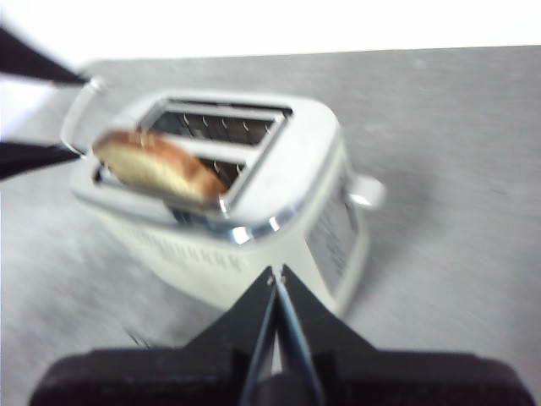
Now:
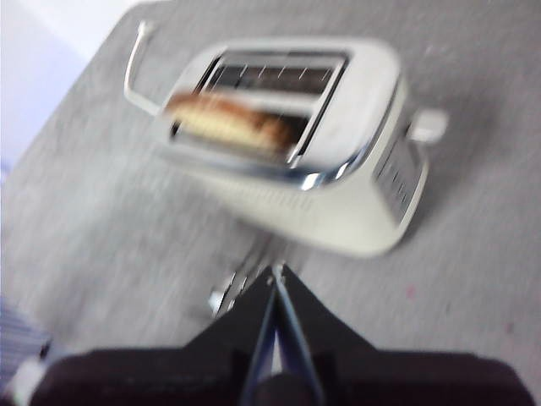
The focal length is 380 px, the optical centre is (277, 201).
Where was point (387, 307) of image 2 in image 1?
hidden
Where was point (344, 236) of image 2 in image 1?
hidden
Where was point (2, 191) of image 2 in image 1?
out of view
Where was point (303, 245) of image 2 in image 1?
hidden
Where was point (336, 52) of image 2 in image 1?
[276, 106]
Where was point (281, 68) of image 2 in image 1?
[220, 118]
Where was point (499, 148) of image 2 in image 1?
[434, 222]
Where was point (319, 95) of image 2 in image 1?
[258, 146]
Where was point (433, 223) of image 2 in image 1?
[371, 295]
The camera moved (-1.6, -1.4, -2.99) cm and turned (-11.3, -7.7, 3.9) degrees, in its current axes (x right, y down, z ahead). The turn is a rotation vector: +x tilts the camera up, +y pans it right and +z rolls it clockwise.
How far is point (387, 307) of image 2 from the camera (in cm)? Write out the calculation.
Match in image 1: hidden, so can't triangulate
Estimated depth: about 40.1 cm
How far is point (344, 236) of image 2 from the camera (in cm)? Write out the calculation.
Match in image 1: hidden, so can't triangulate
Estimated depth: about 37.6 cm
